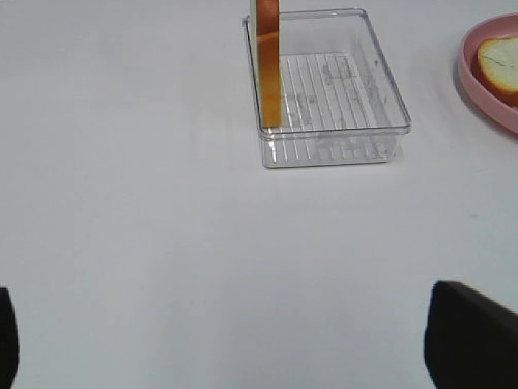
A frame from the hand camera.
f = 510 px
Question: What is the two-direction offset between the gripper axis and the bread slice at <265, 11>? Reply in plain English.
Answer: The in-plane displacement between the gripper axis and the bread slice at <265, 11> amounts to 2 inches to the right and 2 inches up.

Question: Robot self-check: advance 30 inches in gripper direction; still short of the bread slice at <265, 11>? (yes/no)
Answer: No

